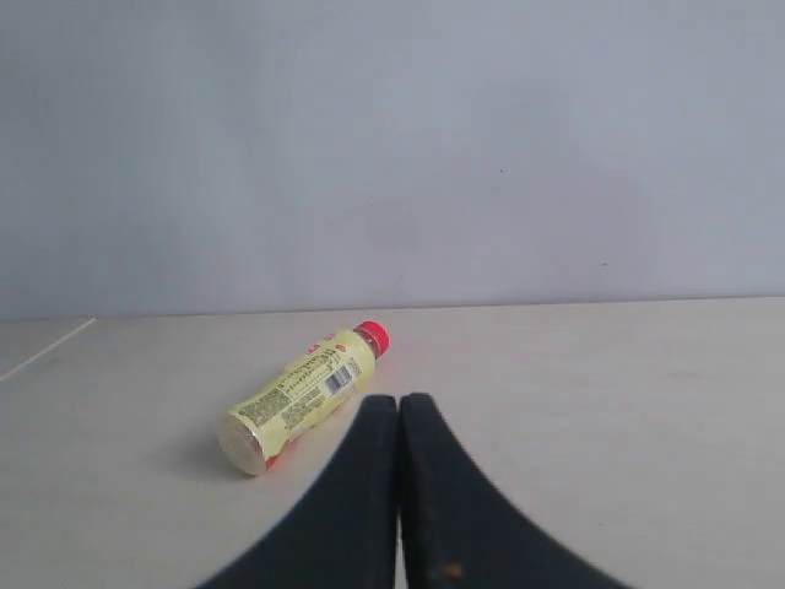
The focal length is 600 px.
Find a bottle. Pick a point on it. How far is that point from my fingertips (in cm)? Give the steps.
Where the fingertips would meet: pixel (398, 442), depth: about 12.0 cm
Bottle: pixel (308, 395), depth: about 55.9 cm
Forward = object depth - fingertip depth = 55.9 - 12.0 = 43.9 cm
Right of the fingertips: about -7.7 cm
Down from the fingertips: about 8.0 cm
Distance = sqrt(forward^2 + right^2 + down^2) = sqrt(43.9^2 + (-7.7)^2 + 8.0^2) = 45.3 cm
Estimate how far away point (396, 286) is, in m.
0.752
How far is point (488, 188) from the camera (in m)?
0.660
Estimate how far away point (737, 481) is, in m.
0.413
